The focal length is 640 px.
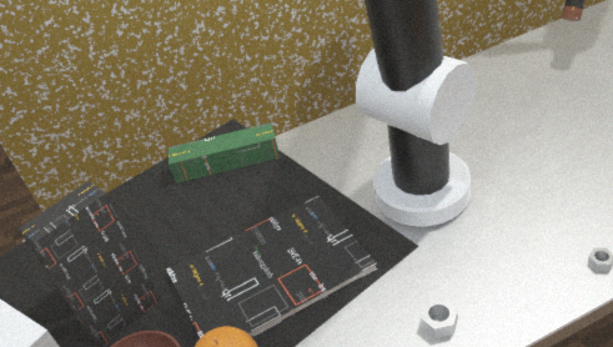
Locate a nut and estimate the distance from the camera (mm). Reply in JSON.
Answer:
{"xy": [601, 263], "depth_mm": 754}

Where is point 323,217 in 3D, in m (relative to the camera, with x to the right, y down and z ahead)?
(0.025, 0.062, 0.891)

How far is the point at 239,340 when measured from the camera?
69.7 centimetres

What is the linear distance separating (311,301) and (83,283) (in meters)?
0.270

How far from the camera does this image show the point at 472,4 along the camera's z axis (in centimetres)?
146.3

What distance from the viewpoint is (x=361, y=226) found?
0.883m

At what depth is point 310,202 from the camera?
0.919 meters

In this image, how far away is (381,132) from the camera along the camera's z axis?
1031 mm

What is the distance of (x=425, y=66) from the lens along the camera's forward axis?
724 millimetres

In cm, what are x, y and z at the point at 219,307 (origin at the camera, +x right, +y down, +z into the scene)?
(-10.9, 16.8, 80.5)

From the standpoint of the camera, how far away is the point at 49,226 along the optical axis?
2.270 feet

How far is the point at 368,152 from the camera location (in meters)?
0.999
